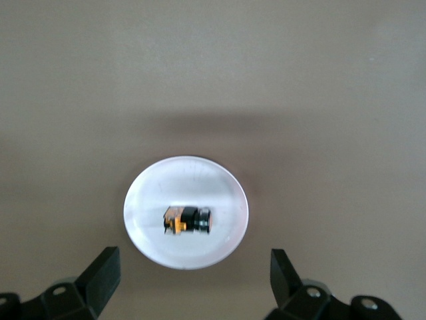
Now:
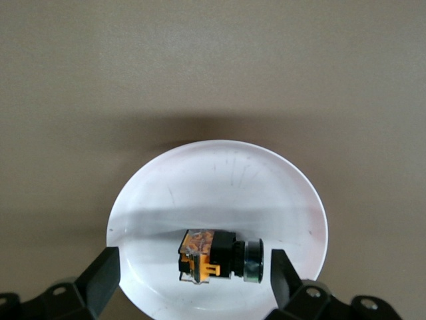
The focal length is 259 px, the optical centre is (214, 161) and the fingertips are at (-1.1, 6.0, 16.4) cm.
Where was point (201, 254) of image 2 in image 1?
[176, 218]
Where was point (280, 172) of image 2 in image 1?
[221, 173]
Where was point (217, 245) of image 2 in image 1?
[185, 213]
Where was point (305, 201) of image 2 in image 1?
[236, 189]
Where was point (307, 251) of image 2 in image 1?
[239, 218]
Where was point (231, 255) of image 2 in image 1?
[192, 218]
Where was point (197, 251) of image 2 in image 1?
[174, 216]
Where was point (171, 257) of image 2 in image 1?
[160, 222]
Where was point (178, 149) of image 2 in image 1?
[162, 161]
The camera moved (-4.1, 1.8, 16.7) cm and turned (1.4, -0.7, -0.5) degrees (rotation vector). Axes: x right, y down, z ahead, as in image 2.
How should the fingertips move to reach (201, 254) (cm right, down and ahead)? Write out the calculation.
Same point in image 1: (176, 218)
Lens distortion: small
Corrected for the turn = (176, 218) rotated by (-1.4, 0.7, 0.5) degrees = (178, 224)
Parallax in y = 224 − 254 = -30 px
Pixels from centre = 224 − 161 = 63 px
Depth = (focal length × move down − pixels from centre × move ahead) / parallax = (259 × 1.8 − 63 × 16.7) / (-30) = (466.2 − 1052.1) / (-30) = -585.9 / (-30) = 19.5 cm
Right of the camera = (x − centre x) × depth / focal length = (201 − 214) × 19.5 / 259 = -1.0 cm
Down from the camera = (y − centre y) × depth / focal length = (254 − 161) × 19.5 / 259 = 7.0 cm
Offset = (right, down, depth) − fingertips = (-1.0, 7.0, 19.5) − (-1.1, 6.0, 16.4) = (0.1, 1.0, 3.1) cm
Would the fingertips close on that exact spot? no
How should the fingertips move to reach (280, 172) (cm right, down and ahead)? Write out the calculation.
Same point in image 1: (221, 173)
Lens distortion: small
Corrected for the turn = (221, 173) rotated by (-1.4, 0.7, 0.5) degrees = (224, 179)
Parallax in x = 224 − 280 = -56 px
Pixels from centre = 224 − 214 = 10 px
Depth = (focal length × move right − pixels from centre × move ahead) / parallax = (259 × (-4.1) − 10 × 16.7) / (-56) = (-1061.9 − 167) / (-56) = -1228.9 / (-56) = 21.9 cm
Right of the camera = (x − centre x) × depth / focal length = (280 − 214) × 21.9 / 259 = 5.6 cm
Down from the camera = (y − centre y) × depth / focal length = (172 − 161) × 21.9 / 259 = 0.9 cm
Offset = (right, down, depth) − fingertips = (5.6, 0.9, 21.9) − (-1.1, 6.0, 16.4) = (6.7, -5.1, 5.5) cm
Would the fingertips close on that exact spot? no
